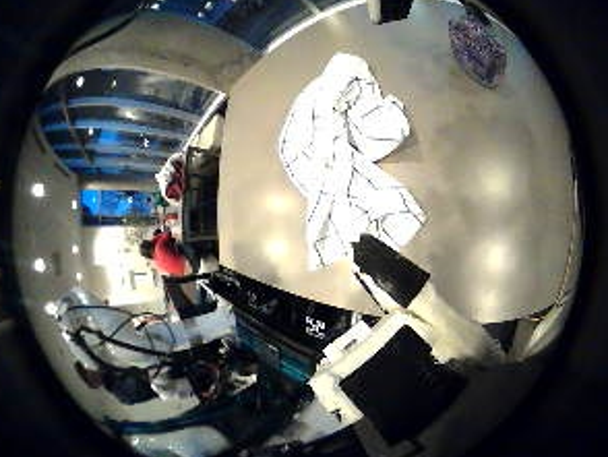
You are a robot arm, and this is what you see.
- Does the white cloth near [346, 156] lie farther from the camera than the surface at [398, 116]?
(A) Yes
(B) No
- A
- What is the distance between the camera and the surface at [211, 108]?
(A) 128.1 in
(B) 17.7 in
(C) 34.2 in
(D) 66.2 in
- D
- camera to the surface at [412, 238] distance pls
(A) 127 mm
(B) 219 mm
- B
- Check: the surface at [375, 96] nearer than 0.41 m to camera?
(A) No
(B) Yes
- B
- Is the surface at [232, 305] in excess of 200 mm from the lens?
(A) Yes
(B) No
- A
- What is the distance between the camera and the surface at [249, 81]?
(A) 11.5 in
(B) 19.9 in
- B
